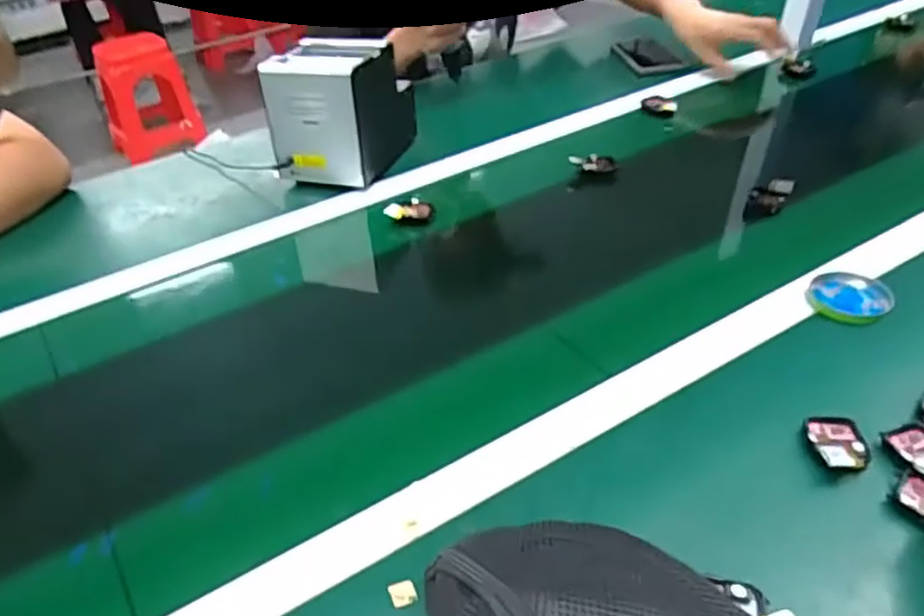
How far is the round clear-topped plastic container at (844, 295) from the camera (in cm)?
61.9
